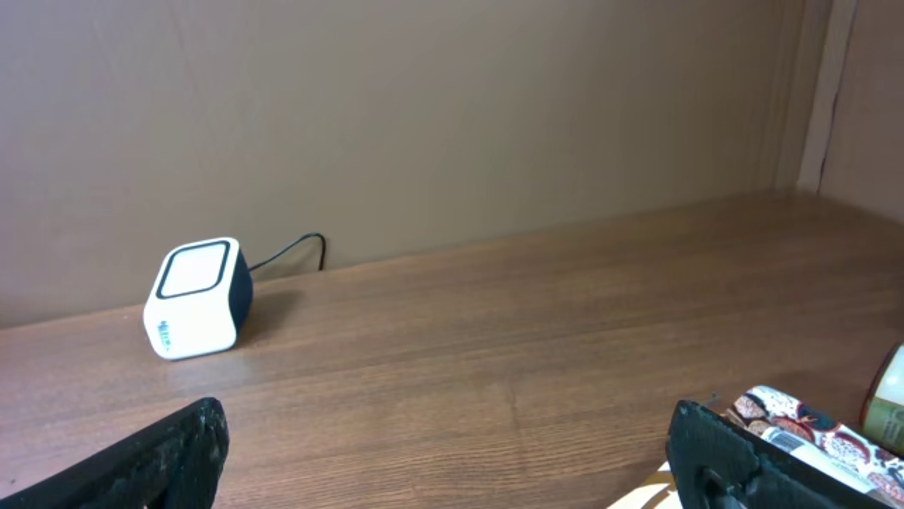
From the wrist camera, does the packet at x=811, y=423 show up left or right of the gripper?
right
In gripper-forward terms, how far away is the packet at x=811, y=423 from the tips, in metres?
0.135 metres
